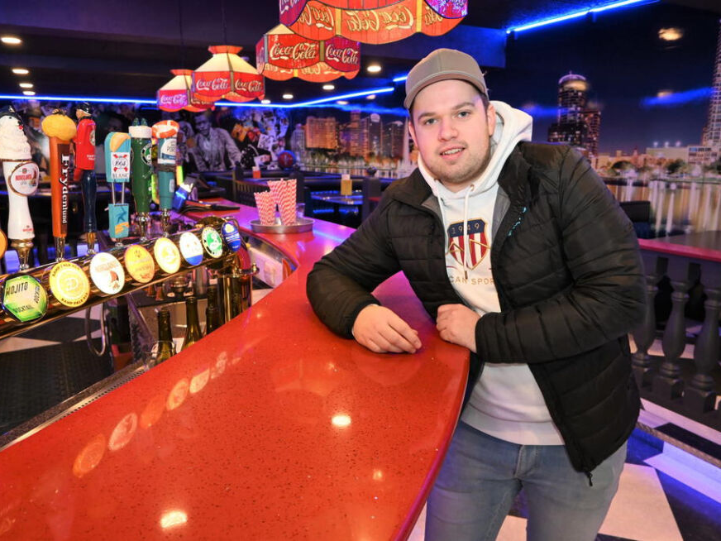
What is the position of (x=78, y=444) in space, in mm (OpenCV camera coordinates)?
(-385, 237, 703)

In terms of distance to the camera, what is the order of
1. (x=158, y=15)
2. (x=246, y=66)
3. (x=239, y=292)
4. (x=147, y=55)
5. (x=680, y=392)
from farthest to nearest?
(x=147, y=55) > (x=158, y=15) > (x=246, y=66) > (x=680, y=392) > (x=239, y=292)

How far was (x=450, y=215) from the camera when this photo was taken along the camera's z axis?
1.21 m

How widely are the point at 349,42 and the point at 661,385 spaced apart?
2.79m

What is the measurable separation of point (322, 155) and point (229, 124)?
2.86 m

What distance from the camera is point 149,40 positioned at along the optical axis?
6078mm

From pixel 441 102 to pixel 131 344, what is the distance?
1.64 metres

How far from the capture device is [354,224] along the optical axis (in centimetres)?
842

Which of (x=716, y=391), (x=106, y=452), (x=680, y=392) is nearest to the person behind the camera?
(x=106, y=452)

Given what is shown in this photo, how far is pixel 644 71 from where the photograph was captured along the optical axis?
5347 mm

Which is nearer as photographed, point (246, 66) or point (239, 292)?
point (239, 292)

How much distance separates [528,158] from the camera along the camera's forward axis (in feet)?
3.75

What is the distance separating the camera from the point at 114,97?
41.1 ft

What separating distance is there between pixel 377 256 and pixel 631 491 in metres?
1.85

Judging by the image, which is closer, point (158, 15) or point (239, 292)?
point (239, 292)

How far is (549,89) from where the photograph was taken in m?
6.52

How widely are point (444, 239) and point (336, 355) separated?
1.24 feet

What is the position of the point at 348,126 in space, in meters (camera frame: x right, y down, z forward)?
(-0.29, -3.51, 12.64)

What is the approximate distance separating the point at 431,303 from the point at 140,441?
29.3 inches

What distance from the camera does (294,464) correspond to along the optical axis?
65 cm

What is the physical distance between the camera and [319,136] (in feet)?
45.9

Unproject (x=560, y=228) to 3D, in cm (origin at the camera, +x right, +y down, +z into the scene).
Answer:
(42, -9, 109)

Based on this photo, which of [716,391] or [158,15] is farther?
[158,15]
